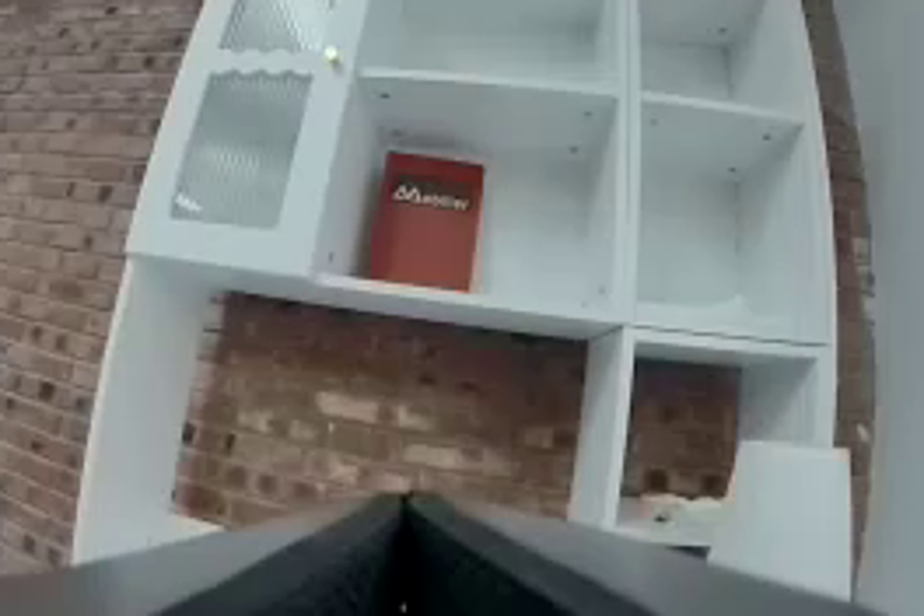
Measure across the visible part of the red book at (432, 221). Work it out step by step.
Real size ≈ 16.9 cm
Opposite edges: (377, 214), (478, 228)
Size in pixels = √((478 − 377)² + (228 − 214)²) = 102 px
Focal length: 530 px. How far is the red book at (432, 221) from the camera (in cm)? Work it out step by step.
Distance from the camera = focal length × real size ÷ size in pixels = 530 × 16.9 ÷ 102 = 87.8 cm
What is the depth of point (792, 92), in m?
0.716
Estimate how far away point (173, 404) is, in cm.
87.4
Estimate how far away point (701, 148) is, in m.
0.802
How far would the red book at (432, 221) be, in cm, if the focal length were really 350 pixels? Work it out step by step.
Distance from the camera = focal length × real size ÷ size in pixels = 350 × 16.9 ÷ 102 = 58.0 cm
